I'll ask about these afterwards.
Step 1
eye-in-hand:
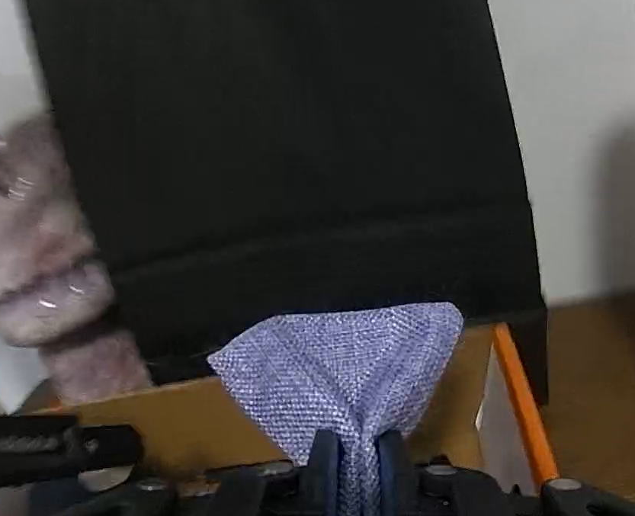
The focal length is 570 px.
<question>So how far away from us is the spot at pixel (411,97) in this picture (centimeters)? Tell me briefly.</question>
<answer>It's roughly 25 centimeters from the lens.</answer>
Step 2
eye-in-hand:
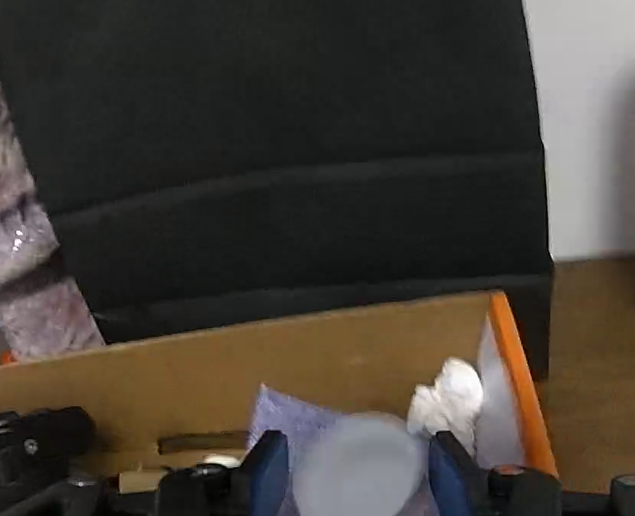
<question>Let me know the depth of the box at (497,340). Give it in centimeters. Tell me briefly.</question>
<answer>I'd say 20 centimeters.</answer>
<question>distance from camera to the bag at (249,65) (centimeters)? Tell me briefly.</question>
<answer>Close to 22 centimeters.</answer>
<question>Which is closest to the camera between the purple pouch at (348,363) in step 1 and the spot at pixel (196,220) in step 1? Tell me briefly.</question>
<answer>Pretty sure it's the purple pouch at (348,363) in step 1.</answer>
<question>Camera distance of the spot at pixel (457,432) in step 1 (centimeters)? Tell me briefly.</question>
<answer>About 29 centimeters from the camera.</answer>
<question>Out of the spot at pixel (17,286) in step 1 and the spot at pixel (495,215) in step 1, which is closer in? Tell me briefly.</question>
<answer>Closer: the spot at pixel (495,215) in step 1</answer>
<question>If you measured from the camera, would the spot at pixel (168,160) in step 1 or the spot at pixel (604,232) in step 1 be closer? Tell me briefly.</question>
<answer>The spot at pixel (168,160) in step 1 is closer.</answer>
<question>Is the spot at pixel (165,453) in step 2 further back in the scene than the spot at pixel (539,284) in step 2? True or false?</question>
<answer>True.</answer>
